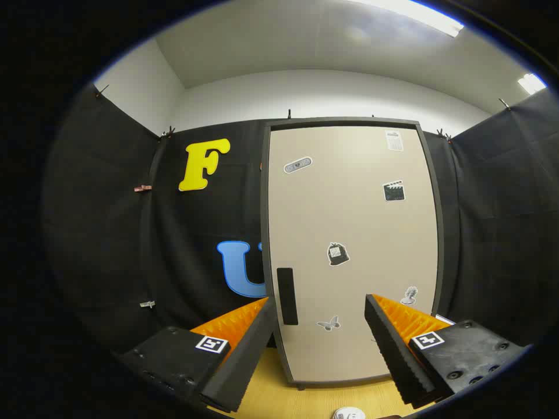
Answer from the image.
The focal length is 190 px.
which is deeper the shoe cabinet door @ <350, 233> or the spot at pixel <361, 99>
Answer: The spot at pixel <361, 99>
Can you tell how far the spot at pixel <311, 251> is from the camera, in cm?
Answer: 32.7 centimeters
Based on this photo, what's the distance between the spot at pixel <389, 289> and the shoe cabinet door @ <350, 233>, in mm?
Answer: 146 millimeters
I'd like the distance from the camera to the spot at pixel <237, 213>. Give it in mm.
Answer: 822 millimeters
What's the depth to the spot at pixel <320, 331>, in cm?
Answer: 29.5 centimeters
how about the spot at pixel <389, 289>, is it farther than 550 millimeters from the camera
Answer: No
